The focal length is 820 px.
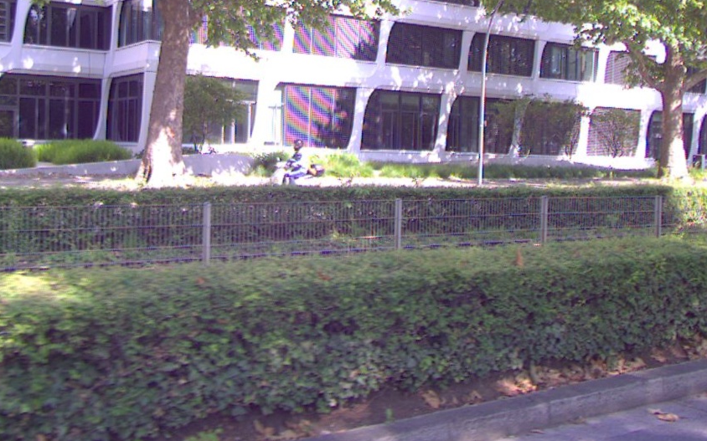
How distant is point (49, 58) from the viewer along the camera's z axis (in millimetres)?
38557

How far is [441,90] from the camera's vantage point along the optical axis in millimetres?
45964

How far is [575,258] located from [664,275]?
3.36ft

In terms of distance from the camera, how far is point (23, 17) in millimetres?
38010

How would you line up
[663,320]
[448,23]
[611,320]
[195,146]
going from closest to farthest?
1. [611,320]
2. [663,320]
3. [195,146]
4. [448,23]

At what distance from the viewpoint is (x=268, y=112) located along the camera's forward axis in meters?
40.3

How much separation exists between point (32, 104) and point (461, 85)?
76.5 ft

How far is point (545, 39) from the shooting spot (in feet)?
167

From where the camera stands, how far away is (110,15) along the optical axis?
3868 centimetres

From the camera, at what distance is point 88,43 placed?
3993 cm

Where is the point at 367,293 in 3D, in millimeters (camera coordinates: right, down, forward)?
(66, 385, 4673)

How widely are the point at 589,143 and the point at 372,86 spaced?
57.6 feet

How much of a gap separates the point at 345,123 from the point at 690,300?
3683 centimetres

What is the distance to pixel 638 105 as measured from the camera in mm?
56250

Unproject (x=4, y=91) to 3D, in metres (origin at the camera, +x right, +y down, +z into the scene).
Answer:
(-16.74, -5.91, 37.80)

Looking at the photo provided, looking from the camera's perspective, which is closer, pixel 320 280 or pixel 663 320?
pixel 320 280

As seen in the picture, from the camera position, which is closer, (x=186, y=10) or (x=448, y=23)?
(x=186, y=10)

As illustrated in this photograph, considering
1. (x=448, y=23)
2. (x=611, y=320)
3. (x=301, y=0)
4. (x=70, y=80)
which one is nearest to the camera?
(x=611, y=320)

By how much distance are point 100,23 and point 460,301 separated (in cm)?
3889

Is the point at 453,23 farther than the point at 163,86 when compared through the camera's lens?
Yes

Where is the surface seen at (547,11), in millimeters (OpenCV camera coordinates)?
(10241, -10766, 44599)

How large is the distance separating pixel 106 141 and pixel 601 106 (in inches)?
1092

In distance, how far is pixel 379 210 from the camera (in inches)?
553
